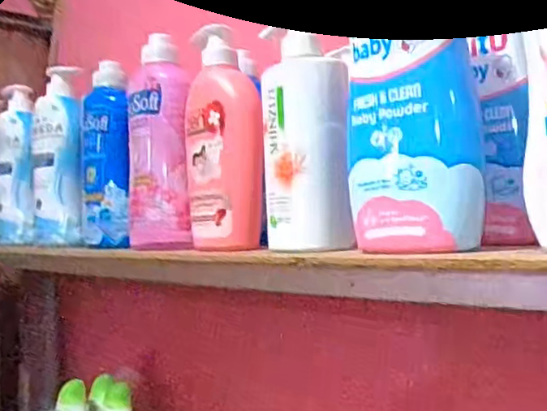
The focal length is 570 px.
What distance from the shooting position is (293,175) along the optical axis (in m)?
0.454

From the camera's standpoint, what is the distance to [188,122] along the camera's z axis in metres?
0.574

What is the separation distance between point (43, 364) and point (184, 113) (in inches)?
34.64

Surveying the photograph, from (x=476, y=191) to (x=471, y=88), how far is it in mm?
68

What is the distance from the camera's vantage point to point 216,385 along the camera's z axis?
82.3 centimetres

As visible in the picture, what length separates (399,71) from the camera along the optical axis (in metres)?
0.372

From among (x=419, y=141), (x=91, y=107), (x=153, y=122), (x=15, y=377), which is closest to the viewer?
(x=419, y=141)

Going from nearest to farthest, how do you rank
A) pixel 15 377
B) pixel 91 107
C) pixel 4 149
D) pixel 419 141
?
pixel 419 141 → pixel 91 107 → pixel 4 149 → pixel 15 377

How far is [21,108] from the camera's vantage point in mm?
902

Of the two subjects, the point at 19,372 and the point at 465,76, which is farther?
the point at 19,372

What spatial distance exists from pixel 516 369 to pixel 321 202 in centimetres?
27.6

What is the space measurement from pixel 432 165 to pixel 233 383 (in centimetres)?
56.0

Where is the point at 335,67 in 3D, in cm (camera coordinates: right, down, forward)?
(4.8, -10.7, 44.2)

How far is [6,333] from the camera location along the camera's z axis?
1.162 meters

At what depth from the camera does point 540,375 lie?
53.6cm

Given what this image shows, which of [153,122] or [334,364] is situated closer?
[153,122]

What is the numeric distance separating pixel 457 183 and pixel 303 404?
0.510 m

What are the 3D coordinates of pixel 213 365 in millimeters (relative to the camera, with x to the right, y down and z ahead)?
(-87, 232, 831)

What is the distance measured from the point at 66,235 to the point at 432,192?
0.579 metres

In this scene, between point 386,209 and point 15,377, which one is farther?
point 15,377

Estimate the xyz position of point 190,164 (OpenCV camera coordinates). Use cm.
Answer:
(-8.1, -4.0, 56.0)

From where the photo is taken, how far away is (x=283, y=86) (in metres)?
0.457

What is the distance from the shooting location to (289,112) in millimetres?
456
